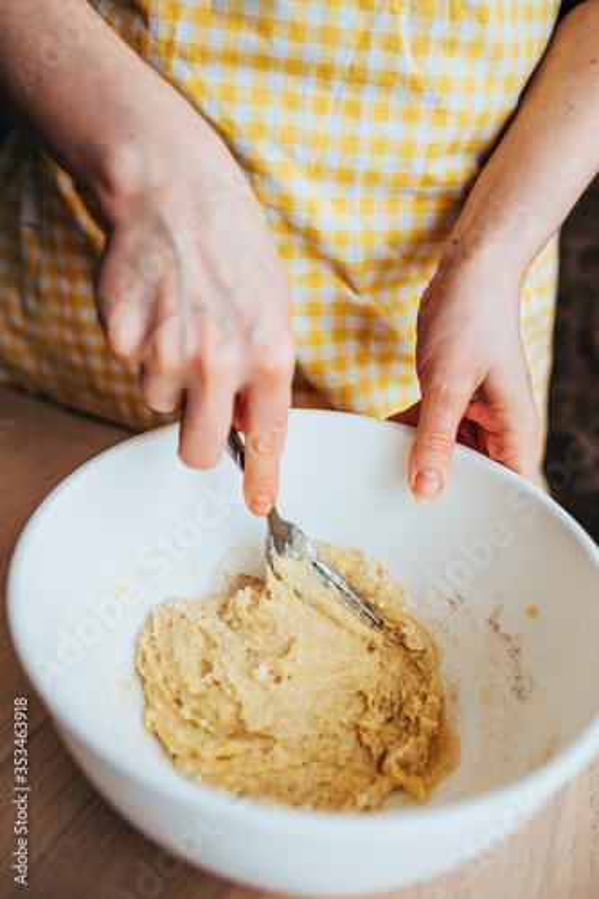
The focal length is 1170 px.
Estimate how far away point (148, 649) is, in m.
0.532
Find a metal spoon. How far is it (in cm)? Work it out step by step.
Location: (299, 545)
Opposite edges: (227, 441), (376, 626)
Size in the image = √((376 − 227)² + (626 − 441)²) = 238 px
Actual size ≈ 11.4 cm
Depth = focal length × actual size ÷ size in the image = 1170 × 11.4 ÷ 238 = 56.0 cm
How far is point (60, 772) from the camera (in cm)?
49.7
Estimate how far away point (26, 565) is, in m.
0.492
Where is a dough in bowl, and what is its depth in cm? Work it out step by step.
Location: (299, 689)
Opposite edges: (137, 660), (447, 718)
Size in the image = √((447 − 137)² + (718 − 660)²) = 315 px
Actual size ≈ 14.0 cm
Depth = focal length × actual size ÷ size in the image = 1170 × 14.0 ÷ 315 = 52.0 cm
